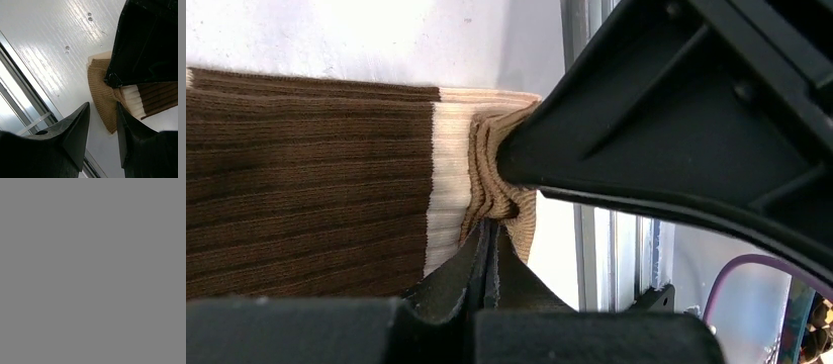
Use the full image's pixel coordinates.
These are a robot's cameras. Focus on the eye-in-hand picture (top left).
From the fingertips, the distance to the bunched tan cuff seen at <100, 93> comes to 1.4 cm.
